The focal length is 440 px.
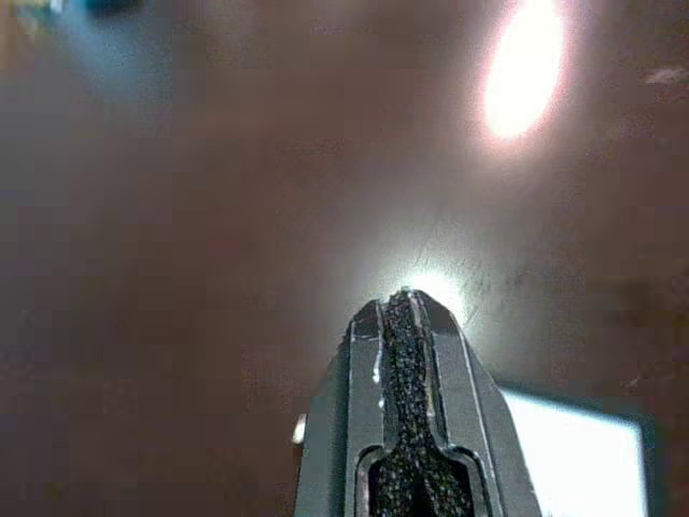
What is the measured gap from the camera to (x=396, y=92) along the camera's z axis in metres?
0.33

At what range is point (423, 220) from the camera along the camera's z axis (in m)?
0.25

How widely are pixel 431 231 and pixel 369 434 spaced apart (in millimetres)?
190

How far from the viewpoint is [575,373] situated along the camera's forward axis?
194 mm

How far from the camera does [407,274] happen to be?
231 mm

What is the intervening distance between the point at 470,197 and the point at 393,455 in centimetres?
21.6

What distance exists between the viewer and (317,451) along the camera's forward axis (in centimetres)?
6.6

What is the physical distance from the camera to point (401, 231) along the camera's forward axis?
249 mm

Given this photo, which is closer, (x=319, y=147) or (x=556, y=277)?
(x=556, y=277)

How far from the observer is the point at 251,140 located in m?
0.30

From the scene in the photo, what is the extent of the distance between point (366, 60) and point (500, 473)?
349 mm

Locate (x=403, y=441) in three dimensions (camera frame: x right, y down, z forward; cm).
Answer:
(0.9, 2.9, 6.8)

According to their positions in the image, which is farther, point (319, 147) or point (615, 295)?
point (319, 147)

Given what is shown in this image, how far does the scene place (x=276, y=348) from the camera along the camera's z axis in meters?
0.20

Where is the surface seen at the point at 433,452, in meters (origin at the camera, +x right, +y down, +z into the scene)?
(0.013, 0.029, 0.066)

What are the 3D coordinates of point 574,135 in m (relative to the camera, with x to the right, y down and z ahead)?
(0.151, -0.082, 0.290)

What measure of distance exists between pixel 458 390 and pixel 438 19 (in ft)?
1.29

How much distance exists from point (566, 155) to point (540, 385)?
0.16 meters

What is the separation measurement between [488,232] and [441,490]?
7.90 inches

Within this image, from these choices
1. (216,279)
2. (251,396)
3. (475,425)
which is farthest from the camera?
(216,279)

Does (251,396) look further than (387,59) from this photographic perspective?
No

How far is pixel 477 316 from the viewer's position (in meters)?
0.21

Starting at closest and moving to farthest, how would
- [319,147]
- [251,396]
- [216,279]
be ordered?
[251,396], [216,279], [319,147]
